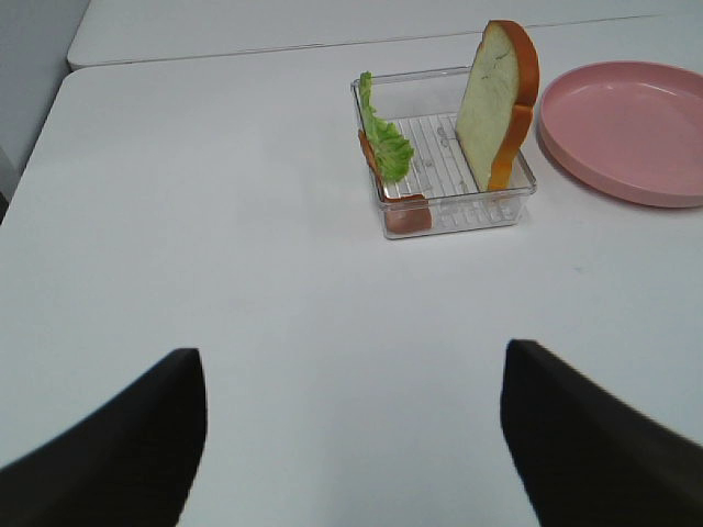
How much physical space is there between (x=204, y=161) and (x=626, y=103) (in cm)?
45.3

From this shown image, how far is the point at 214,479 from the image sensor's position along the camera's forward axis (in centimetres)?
34.7

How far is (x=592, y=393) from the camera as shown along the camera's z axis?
93 mm

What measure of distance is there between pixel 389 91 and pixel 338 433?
35.7cm

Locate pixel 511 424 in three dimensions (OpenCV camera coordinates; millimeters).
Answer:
(34, 39, 115)

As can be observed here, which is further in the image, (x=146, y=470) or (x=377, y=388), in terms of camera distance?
(x=377, y=388)

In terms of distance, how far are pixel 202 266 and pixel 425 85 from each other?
0.298 metres

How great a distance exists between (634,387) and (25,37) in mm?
681

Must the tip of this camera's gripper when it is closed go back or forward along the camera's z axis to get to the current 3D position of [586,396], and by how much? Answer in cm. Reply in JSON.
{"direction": "back", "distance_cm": 2.9}

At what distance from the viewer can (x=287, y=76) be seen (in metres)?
0.656

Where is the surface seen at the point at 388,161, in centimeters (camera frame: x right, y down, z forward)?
(3.7, -7.4, 51.9)

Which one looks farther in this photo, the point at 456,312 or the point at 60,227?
the point at 60,227

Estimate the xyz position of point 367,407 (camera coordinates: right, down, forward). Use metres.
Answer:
(0.012, 0.117, 0.376)

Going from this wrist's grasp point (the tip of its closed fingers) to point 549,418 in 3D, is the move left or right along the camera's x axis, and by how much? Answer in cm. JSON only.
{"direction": "right", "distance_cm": 3.5}

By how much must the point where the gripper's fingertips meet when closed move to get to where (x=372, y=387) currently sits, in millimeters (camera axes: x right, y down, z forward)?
(17, 73, 265)

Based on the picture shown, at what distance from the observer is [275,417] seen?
373 mm

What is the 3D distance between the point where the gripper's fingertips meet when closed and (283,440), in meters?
0.266

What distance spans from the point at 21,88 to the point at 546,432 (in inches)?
25.61

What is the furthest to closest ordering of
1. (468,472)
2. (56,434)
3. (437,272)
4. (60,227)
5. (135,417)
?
(60,227) → (437,272) → (56,434) → (468,472) → (135,417)

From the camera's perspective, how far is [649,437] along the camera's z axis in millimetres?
79

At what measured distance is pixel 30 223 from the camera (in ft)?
1.646

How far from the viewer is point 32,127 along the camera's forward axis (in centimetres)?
59.8

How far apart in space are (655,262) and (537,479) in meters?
0.415

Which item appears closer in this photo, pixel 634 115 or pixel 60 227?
pixel 60 227

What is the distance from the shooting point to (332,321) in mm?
424

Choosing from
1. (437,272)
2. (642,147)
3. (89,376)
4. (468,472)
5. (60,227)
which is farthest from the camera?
(642,147)

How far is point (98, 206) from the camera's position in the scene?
514mm
